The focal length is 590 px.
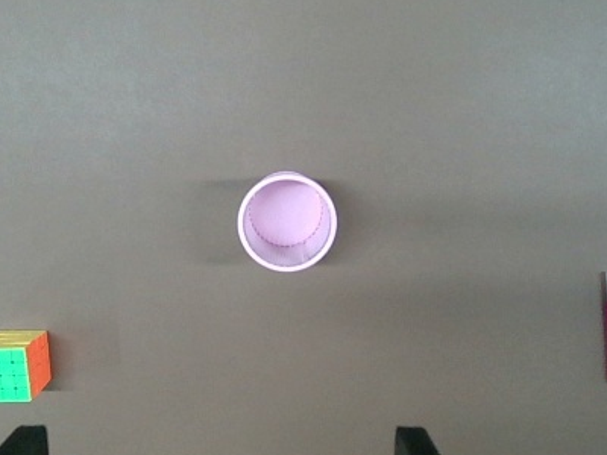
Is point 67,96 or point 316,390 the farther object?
point 316,390

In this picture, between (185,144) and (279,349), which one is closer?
(185,144)

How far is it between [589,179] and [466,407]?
28.3cm

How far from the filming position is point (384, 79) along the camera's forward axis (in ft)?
2.030

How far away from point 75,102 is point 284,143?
0.739 feet

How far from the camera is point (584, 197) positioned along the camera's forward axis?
64.9cm

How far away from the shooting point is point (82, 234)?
628 millimetres

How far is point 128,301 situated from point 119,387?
0.343ft

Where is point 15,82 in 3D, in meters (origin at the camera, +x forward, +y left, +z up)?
(0.600, 0.303, 0.153)

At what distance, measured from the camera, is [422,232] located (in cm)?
64.6

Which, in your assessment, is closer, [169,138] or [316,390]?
[169,138]

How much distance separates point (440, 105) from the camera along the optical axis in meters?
0.626

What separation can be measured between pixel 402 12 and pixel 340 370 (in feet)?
1.274

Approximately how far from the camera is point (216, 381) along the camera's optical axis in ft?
2.171

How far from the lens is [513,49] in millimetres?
621

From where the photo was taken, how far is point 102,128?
24.09 inches

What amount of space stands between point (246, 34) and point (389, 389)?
41.8 centimetres

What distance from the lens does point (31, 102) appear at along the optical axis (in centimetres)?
60.4

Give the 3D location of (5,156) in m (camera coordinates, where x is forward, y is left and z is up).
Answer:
(0.611, 0.321, 0.076)

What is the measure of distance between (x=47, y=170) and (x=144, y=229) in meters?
0.122

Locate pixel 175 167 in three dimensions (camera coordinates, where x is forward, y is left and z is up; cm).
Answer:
(62.2, 13.8, 6.4)
